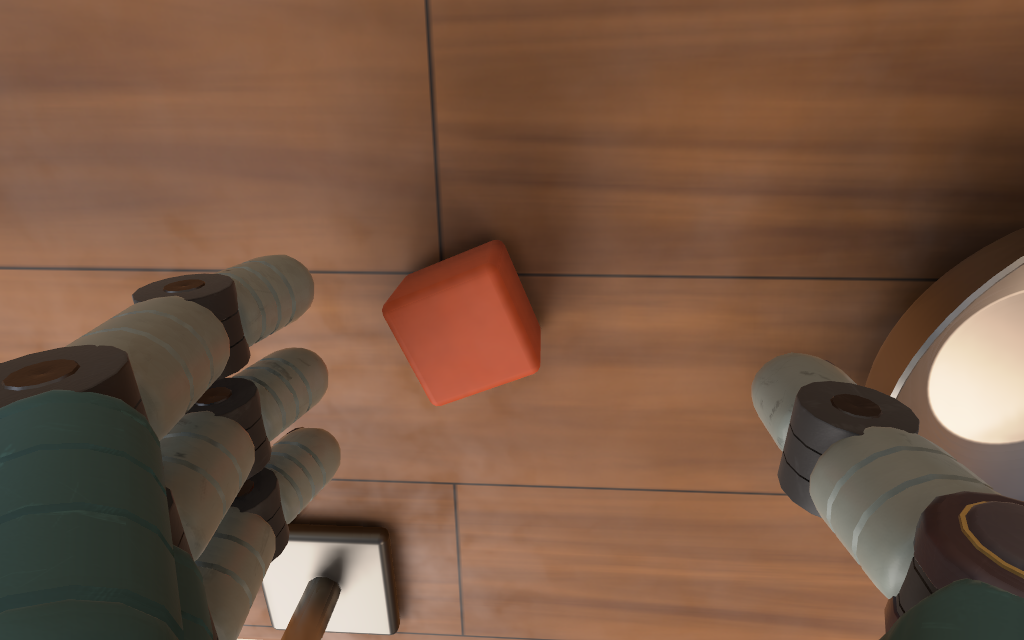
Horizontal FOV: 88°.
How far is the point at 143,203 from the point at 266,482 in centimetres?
14.5

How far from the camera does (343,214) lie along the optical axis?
0.774 feet

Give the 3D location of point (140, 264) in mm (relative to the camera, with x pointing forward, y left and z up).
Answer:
(250, 175, 26)

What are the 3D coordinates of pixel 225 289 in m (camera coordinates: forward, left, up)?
(0.152, 0.082, 0.009)

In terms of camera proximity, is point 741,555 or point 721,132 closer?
point 721,132

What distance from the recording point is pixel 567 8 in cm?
20.1

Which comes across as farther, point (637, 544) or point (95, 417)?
point (637, 544)

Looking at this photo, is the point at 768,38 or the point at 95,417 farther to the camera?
the point at 768,38

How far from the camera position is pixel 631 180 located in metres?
0.22

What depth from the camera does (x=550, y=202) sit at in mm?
229

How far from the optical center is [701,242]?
0.23 m

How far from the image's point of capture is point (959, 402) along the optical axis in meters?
0.25

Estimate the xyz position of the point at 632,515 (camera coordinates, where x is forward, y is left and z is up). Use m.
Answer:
(0.292, -0.066, -0.108)

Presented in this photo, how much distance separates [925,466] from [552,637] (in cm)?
27.2

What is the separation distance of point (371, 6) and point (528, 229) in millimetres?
105

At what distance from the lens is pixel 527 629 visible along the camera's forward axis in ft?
1.09

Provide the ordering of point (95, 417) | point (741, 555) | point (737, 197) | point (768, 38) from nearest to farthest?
point (95, 417)
point (768, 38)
point (737, 197)
point (741, 555)

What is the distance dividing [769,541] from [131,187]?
0.36 metres

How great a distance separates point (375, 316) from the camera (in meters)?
0.25

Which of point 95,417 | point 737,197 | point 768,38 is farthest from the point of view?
point 737,197

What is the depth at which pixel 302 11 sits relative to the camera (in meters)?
0.21

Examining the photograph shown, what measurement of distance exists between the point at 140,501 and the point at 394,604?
0.906 ft

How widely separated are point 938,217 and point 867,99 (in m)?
0.06
